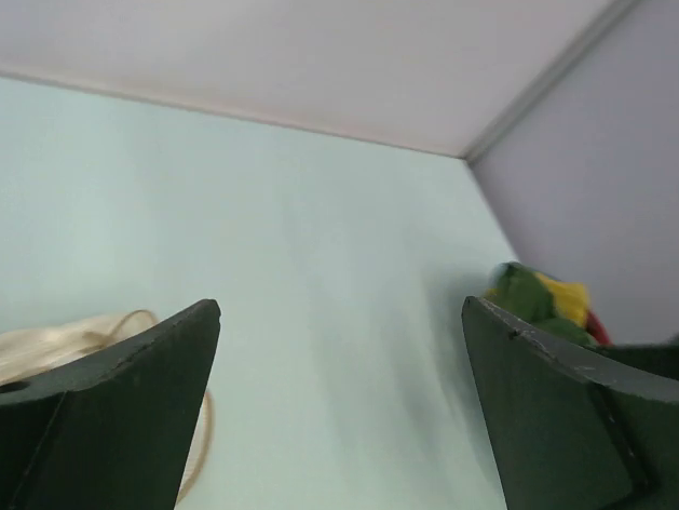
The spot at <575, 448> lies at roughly 7.8 centimetres from the camera.
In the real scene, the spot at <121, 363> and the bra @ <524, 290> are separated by 60.3 centimetres, point to point.
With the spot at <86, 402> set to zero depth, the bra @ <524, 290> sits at 53.0 centimetres.
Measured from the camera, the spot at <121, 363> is 8.9 centimetres away.
